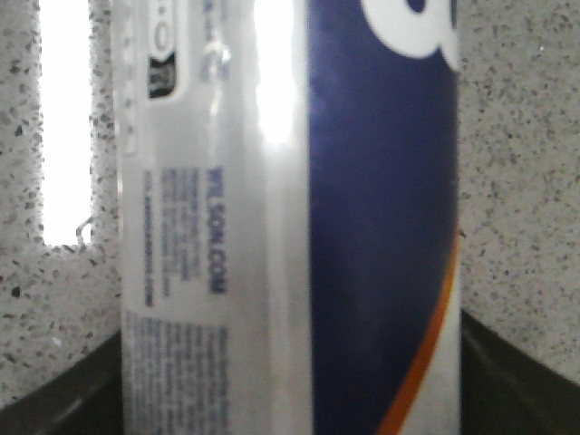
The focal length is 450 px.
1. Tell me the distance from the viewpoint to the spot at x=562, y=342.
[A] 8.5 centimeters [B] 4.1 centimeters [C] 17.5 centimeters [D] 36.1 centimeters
[C] 17.5 centimeters
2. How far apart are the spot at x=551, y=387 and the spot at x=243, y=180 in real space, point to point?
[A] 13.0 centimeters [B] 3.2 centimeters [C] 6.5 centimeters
[C] 6.5 centimeters
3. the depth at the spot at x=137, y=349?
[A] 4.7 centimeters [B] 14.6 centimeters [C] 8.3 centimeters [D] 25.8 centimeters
[C] 8.3 centimeters
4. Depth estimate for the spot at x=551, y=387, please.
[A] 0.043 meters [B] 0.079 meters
[B] 0.079 meters
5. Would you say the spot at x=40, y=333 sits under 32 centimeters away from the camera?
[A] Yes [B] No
[A] Yes
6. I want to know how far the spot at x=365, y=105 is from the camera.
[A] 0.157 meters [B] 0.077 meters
[B] 0.077 meters
